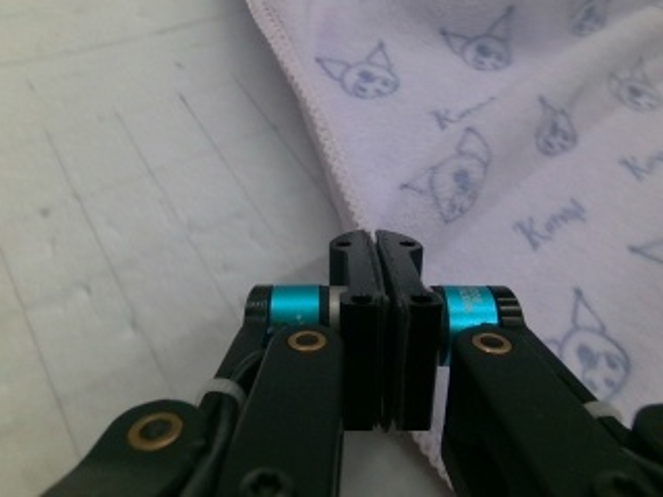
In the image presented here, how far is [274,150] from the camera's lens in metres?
0.136

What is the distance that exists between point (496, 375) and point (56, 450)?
0.275ft

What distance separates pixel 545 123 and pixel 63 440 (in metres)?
0.168

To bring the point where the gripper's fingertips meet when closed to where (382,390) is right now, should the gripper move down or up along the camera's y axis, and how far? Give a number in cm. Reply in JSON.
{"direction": "down", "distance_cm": 1.8}

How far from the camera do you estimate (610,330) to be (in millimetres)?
107

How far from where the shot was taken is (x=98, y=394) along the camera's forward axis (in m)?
0.094

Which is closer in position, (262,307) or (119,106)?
(262,307)

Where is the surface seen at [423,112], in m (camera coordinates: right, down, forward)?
(0.031, -0.045, 0.151)

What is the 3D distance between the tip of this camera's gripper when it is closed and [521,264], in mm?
40

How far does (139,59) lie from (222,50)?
0.027m

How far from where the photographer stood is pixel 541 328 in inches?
4.06

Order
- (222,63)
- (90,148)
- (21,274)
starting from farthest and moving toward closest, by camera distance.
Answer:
(222,63), (90,148), (21,274)

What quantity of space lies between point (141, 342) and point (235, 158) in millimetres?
59

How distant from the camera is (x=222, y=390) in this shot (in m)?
0.066

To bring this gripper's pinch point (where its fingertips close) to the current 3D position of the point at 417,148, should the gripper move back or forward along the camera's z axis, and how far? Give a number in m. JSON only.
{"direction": "forward", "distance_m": 0.023}

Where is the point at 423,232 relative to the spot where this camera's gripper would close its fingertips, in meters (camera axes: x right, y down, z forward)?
(0.015, -0.011, 0.001)

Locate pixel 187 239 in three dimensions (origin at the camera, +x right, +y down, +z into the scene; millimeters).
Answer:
(-37, -2, 116)

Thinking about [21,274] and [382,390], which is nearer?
[382,390]

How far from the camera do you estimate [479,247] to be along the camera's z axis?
11.7 cm

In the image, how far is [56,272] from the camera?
0.346ft

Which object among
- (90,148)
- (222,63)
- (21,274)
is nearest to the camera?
(21,274)

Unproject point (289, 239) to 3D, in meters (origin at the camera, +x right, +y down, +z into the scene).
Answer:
(-0.011, -0.003, 0.121)

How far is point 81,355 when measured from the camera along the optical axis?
97 mm

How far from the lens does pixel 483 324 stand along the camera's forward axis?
0.076m

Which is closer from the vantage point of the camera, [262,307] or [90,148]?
[262,307]

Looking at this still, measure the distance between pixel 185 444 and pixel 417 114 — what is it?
0.126 m
